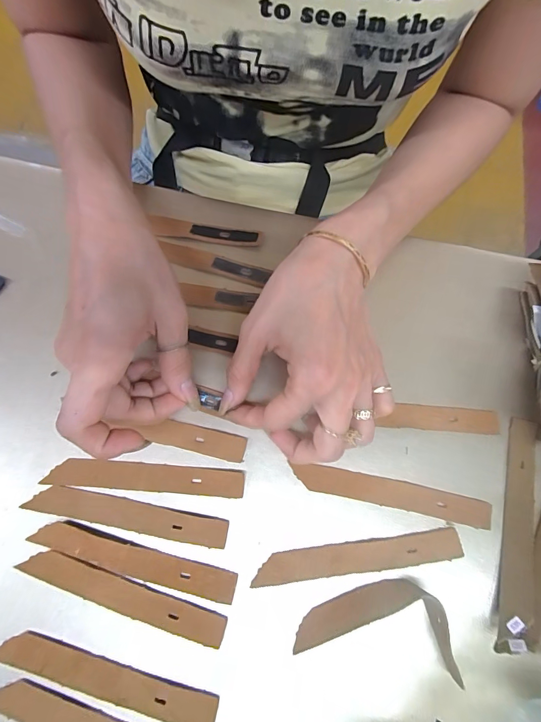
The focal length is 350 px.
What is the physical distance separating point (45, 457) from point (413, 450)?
0.795 ft

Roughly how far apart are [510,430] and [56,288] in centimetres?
34.2

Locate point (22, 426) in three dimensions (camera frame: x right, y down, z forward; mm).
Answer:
(-167, 44, 239)

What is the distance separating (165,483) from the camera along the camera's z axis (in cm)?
22.7

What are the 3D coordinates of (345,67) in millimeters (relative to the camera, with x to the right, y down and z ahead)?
(43, -169, 204)

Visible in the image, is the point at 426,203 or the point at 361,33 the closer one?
the point at 361,33

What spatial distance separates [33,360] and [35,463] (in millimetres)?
73

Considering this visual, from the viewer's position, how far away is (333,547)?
0.714ft

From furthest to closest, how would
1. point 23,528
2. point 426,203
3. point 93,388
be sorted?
point 426,203 → point 23,528 → point 93,388

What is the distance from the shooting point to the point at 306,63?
0.204 metres

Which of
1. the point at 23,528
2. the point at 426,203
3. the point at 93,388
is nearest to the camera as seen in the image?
the point at 93,388

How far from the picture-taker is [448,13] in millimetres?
179

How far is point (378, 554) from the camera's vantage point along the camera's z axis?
0.215 metres

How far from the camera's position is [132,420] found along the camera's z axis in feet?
0.694

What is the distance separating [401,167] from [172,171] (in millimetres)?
228

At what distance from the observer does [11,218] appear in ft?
0.953

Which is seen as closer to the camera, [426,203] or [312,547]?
[312,547]

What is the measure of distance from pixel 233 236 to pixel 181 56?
4.48 inches

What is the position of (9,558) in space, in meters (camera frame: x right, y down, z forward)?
(-0.156, 0.118, 0.212)

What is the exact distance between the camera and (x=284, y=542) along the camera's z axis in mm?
218

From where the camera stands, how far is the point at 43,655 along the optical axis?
197mm

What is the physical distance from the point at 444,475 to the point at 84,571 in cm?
23.0
